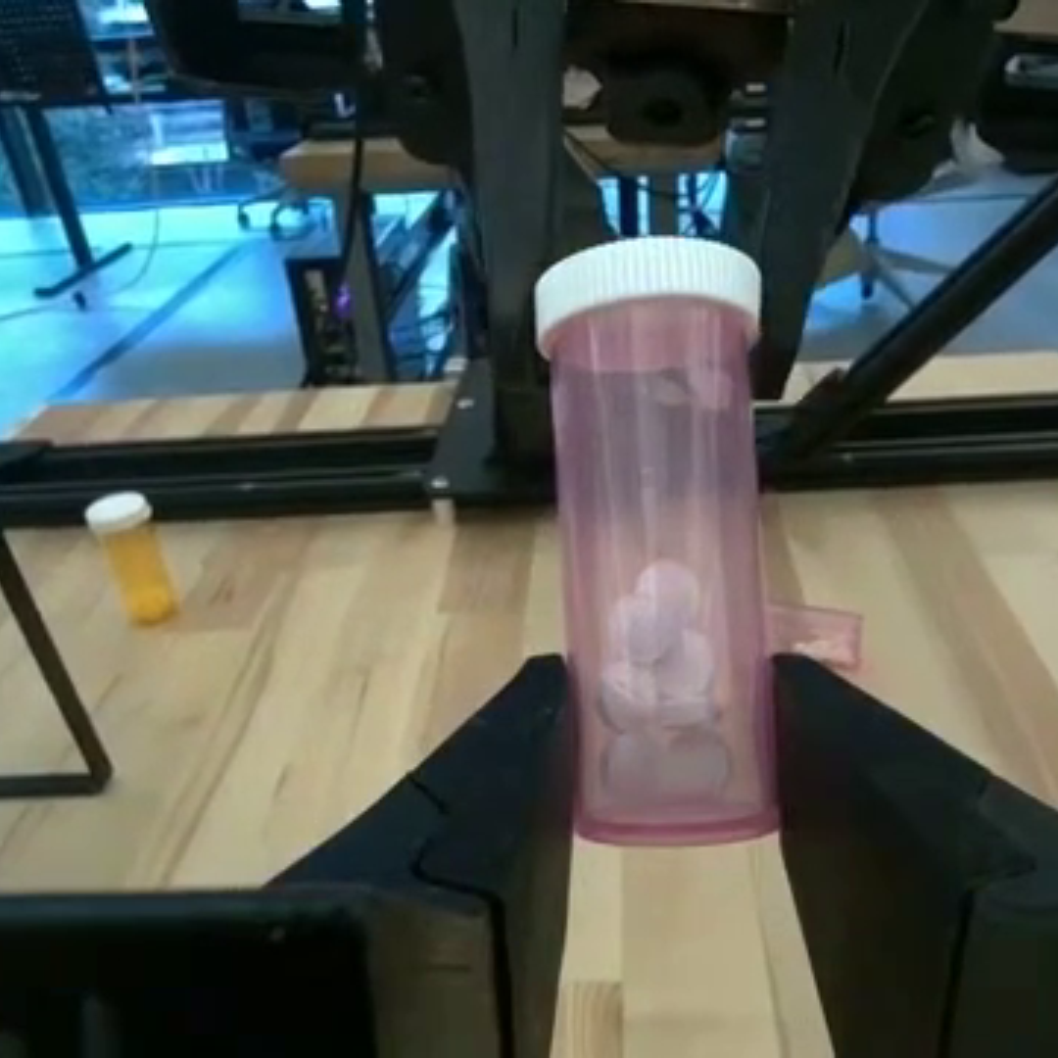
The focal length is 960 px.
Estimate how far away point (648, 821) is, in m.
0.095
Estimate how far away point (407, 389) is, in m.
0.686
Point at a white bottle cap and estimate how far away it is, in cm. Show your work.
Position in the image: (668, 265)
Endpoints: (535, 305), (758, 267)
Span in pixels = √((758 − 535)² + (305 − 267)²) = 226 px
Physical span ≈ 2.5 cm
Depth = focal length × physical span / span in pixels = 960 × 2.5 / 226 = 10.6 cm
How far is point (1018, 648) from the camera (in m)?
0.406
